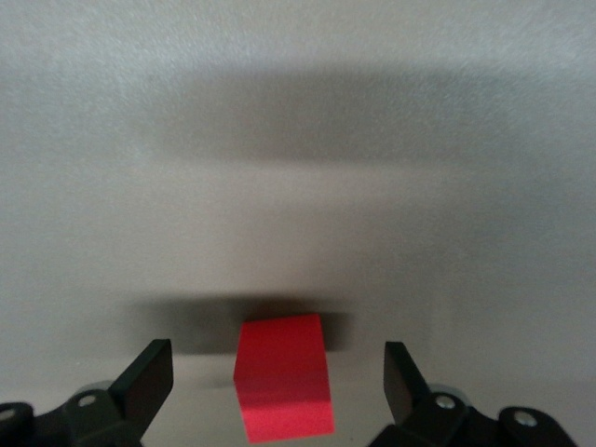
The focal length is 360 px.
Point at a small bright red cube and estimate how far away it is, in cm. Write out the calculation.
Pixel: (282, 387)
Edges: (235, 384), (327, 373)
Span in pixels = √((327 - 235)² + (384 - 373)²) = 93 px
Physical span ≈ 3.5 cm
Distance = focal length · physical span / span in pixels = 360 · 3.5 / 93 = 13.5 cm
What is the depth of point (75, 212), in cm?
14.3
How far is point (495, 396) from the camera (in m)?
0.19
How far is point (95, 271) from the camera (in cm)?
15.4
